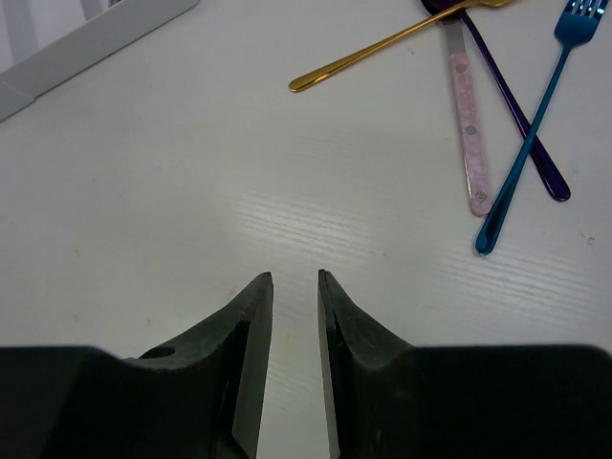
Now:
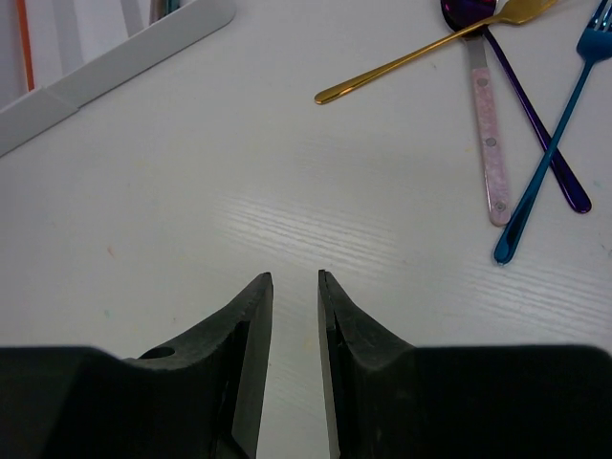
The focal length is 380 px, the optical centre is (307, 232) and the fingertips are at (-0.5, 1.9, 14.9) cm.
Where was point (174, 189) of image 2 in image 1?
[143, 184]
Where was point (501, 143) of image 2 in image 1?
[481, 131]
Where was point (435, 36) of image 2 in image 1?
[412, 19]
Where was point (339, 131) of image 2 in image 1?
[316, 120]
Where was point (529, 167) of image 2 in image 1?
[509, 155]
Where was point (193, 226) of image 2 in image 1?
[165, 222]
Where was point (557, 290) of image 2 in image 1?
[538, 279]
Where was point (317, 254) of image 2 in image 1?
[296, 250]
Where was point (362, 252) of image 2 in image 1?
[342, 246]
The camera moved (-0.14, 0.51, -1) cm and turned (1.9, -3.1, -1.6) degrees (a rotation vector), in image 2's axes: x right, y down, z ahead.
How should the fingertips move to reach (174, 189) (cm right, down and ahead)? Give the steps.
Match in image 1: (143, 184)
Lens distortion: small
With the camera's turn undone = (143, 184) rotated by (-1.9, 3.1, 1.6) degrees = (169, 193)
Disparity in x = 169 - 174 = -5 px, too small to triangulate
Depth ≈ 34.0 cm
Right of the camera = (x - centre x) · depth / focal length = (174 - 307) · 34.0 / 380 = -11.9 cm
Down from the camera = (y - centre y) · depth / focal length = (189 - 232) · 34.0 / 380 = -3.8 cm
From the fingertips = (right, down, depth) - fingertips = (-11.9, -3.8, 34.0) - (-0.5, 1.9, 14.9) = (-11.4, -5.7, 19.1) cm
If I closed now, would that point be between the fingertips? no
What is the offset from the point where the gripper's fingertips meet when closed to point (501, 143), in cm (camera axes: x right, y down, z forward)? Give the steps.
Match in image 1: (481, 131)
Lens distortion: small
With the camera's turn undone = (481, 131) rotated by (-1.9, 3.1, 1.6) degrees = (508, 147)
Disparity in x = 508 - 501 = 7 px, too small to triangulate
Depth ≈ 26.6 cm
Right of the camera = (x - centre x) · depth / focal length = (501 - 307) · 26.6 / 380 = 13.6 cm
Down from the camera = (y - centre y) · depth / focal length = (143 - 232) · 26.6 / 380 = -6.2 cm
From the fingertips = (right, down, depth) - fingertips = (13.6, -6.2, 26.6) - (-0.5, 1.9, 14.9) = (14.1, -8.1, 11.7) cm
If I closed now, would that point be between the fingertips? no
